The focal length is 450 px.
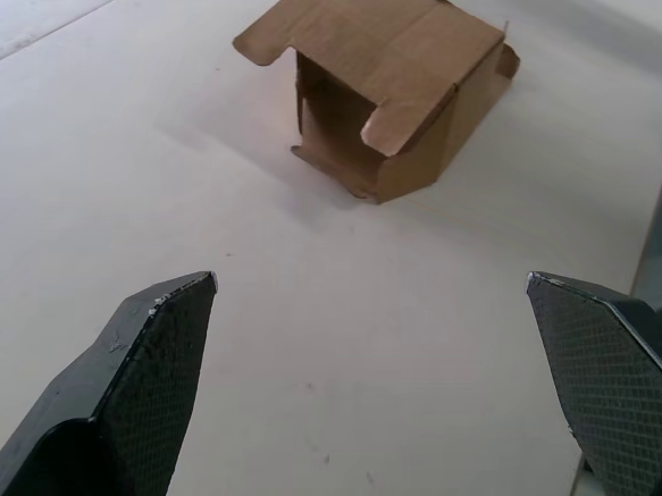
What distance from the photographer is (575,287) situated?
0.08 metres

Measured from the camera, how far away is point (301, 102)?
0.25m

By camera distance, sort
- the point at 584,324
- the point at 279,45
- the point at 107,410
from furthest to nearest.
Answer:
1. the point at 279,45
2. the point at 584,324
3. the point at 107,410

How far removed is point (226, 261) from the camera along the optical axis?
0.22 metres

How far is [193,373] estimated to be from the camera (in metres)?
0.08

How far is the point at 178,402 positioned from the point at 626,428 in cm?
7.1

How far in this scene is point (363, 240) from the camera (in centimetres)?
23.5

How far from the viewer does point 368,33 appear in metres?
0.22

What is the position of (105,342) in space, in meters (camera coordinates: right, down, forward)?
(-0.034, 0.014, 0.066)

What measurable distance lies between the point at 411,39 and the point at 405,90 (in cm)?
3.2

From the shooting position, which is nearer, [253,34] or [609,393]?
[609,393]

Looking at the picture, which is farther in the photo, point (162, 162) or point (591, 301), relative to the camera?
point (162, 162)

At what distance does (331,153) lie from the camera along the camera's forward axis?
253 mm

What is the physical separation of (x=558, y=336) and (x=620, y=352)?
2.1 cm

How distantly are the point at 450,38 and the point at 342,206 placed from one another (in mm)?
100

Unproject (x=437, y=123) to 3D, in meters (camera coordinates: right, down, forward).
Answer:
(0.052, -0.060, 0.217)

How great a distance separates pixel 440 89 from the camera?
0.685 ft

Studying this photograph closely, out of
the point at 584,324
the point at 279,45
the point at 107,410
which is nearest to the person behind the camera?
the point at 107,410

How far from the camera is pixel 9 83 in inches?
10.62

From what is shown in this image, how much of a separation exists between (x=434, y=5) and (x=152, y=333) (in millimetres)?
230

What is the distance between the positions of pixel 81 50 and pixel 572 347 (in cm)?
33.6

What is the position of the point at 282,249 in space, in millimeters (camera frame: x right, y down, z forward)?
(-25, 1, 227)
